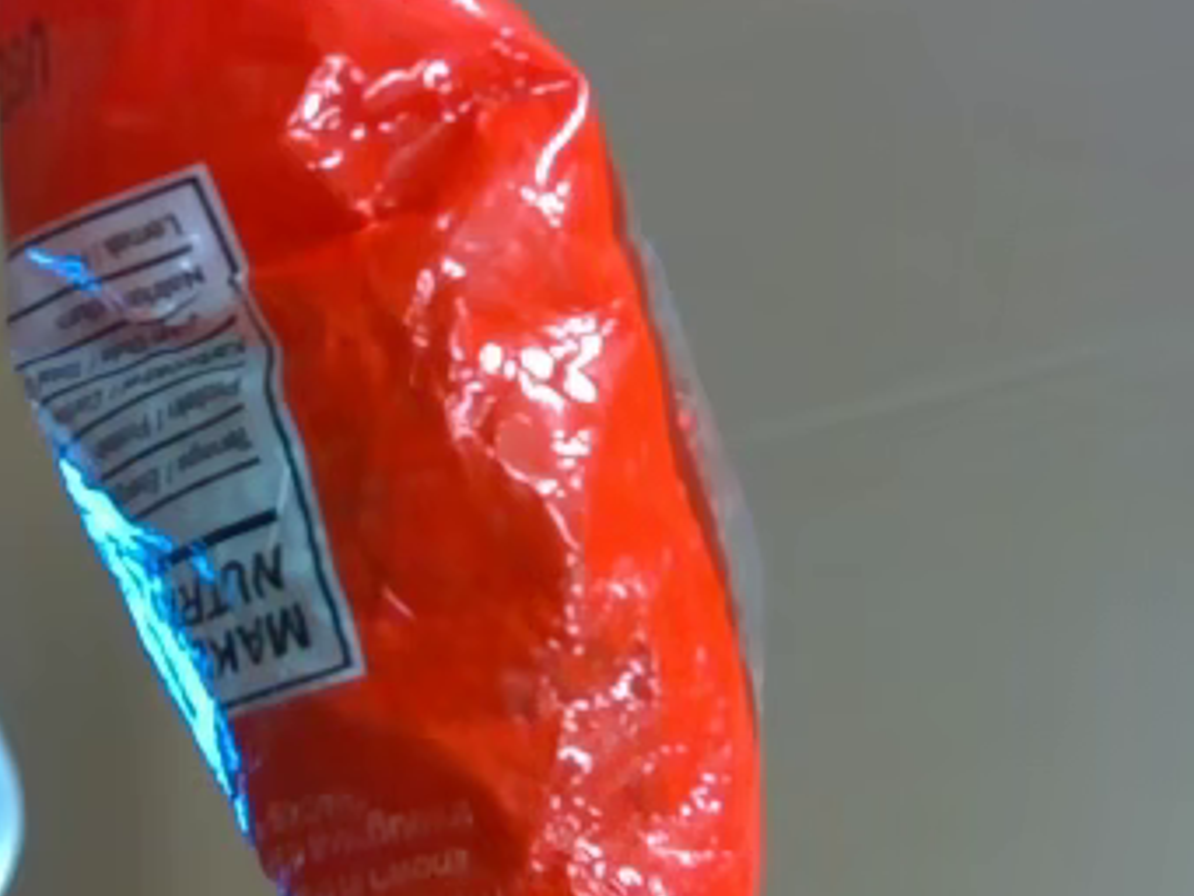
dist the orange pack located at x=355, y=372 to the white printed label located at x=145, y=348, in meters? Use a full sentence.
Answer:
distance from the orange pack located at x=355, y=372 to the white printed label located at x=145, y=348 is roughly 0.012 meters
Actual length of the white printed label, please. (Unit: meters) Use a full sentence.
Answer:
The real-world length of the white printed label comes to approximately 0.029 meters.
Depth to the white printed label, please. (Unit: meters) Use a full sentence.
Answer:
The distance between the lens and the white printed label is 0.063 meters.
